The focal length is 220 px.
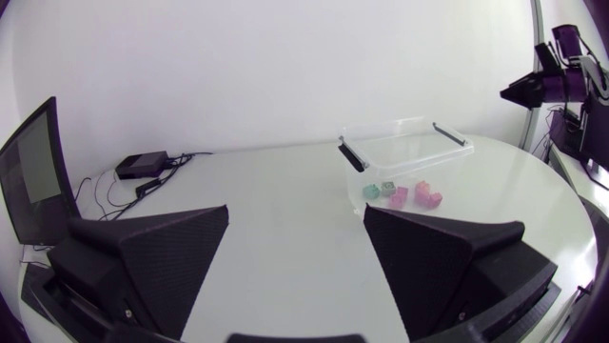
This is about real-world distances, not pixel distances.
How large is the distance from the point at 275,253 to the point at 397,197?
264 mm

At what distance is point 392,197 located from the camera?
373mm

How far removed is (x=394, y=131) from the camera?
49.8 centimetres

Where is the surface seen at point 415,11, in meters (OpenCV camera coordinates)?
(0.439, -0.525, 0.571)

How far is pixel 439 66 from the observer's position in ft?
2.201

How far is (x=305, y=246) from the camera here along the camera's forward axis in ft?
1.348

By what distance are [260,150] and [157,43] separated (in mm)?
581

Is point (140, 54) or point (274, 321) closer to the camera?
point (274, 321)

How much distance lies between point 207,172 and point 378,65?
2.314 ft

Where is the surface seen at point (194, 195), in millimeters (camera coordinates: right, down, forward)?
(-301, 120, 587)

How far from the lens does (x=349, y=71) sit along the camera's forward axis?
692mm

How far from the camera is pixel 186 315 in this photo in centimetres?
5.8

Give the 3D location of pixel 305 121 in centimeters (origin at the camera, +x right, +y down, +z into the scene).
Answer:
(3.8, -12.3, 77.8)

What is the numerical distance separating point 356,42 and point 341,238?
1.999 feet

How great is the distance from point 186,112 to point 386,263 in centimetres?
82.8

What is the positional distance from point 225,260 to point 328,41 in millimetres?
692

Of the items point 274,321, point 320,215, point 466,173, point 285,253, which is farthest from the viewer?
point 466,173

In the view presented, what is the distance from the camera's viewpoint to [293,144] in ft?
2.694

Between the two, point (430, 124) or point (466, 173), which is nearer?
point (430, 124)

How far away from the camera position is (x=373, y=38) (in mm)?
633

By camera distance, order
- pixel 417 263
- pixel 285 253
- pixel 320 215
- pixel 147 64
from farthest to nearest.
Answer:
pixel 147 64 > pixel 320 215 > pixel 285 253 > pixel 417 263

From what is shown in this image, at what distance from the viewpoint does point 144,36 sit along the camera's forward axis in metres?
0.571

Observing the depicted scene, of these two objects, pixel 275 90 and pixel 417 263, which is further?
pixel 275 90
